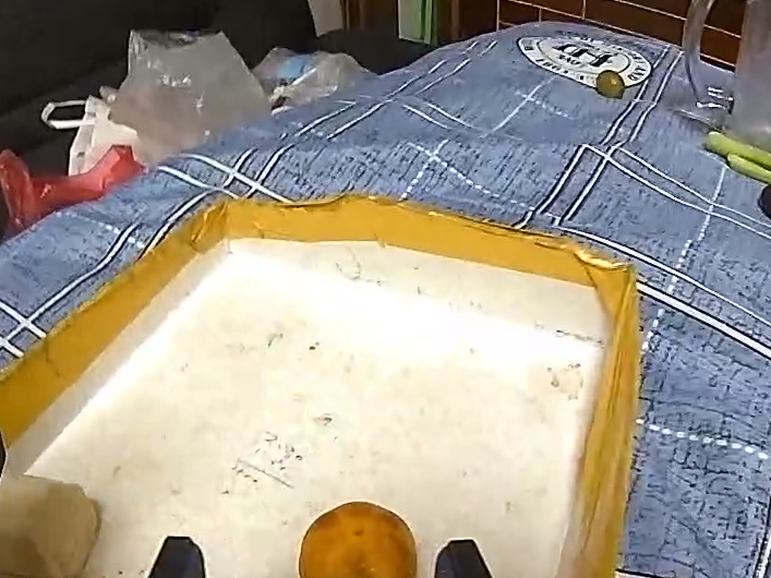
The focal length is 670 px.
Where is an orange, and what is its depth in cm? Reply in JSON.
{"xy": [358, 541], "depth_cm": 17.1}
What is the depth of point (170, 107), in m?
0.675
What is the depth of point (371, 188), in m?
0.342
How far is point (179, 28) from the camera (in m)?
1.042
